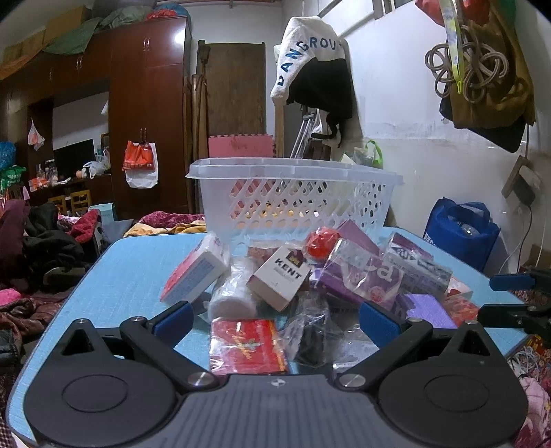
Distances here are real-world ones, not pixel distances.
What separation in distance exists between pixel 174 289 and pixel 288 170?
171mm

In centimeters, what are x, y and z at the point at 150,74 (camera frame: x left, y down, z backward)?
(118.9, -162.5, -183.9)

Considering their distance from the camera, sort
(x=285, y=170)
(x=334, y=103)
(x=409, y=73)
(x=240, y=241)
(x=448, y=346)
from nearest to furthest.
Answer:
1. (x=448, y=346)
2. (x=285, y=170)
3. (x=240, y=241)
4. (x=409, y=73)
5. (x=334, y=103)

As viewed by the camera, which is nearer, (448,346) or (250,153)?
(448,346)

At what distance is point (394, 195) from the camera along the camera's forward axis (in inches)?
43.11

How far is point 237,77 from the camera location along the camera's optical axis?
249.6 centimetres

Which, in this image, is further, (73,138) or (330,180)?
(73,138)

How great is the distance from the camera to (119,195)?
2195mm

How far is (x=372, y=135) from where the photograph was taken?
1.187 m

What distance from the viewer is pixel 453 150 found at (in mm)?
704

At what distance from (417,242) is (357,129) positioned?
1.100 metres

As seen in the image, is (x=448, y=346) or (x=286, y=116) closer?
(x=448, y=346)

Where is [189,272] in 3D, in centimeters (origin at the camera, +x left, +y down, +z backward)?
(7.6, 2.4, -21.8)

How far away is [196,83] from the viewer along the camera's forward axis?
91.45 inches

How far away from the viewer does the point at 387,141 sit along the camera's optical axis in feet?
3.547

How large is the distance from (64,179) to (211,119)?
1844mm

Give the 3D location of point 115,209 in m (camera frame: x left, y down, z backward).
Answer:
(1.610, -0.364, -2.222)

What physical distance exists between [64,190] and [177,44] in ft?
6.285

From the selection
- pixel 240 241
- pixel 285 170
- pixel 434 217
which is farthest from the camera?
pixel 434 217

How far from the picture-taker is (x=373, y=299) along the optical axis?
0.621 feet

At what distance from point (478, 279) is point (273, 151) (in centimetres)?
284.0

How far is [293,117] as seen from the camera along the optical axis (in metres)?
2.636

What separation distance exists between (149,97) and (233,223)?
7.957ft
